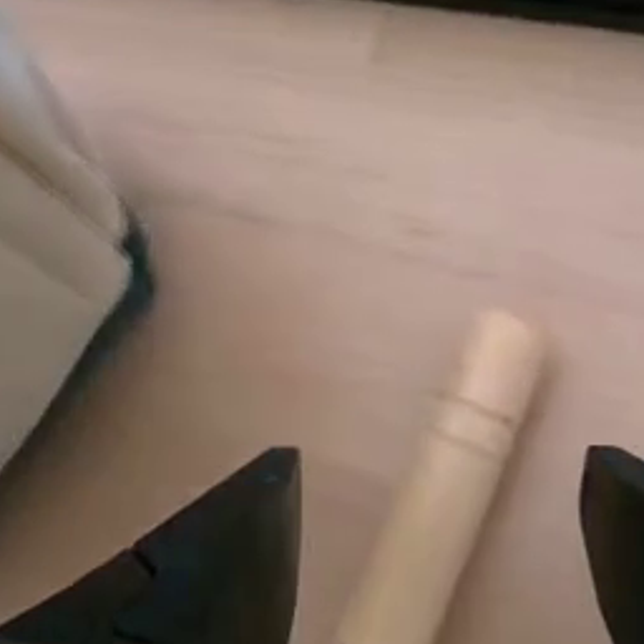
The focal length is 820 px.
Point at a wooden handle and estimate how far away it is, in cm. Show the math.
Location: (431, 534)
Opposite edges: (379, 542), (458, 574)
Apparent size = sqrt((458 - 379)**2 + (574 - 542)**2) = 85 px
Real size ~ 1.6 cm
Depth = focal length * real size / apparent size = 820 * 1.6 / 85 = 15.4 cm
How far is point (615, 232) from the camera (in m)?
0.165
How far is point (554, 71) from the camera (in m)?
0.179
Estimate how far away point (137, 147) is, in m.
0.207
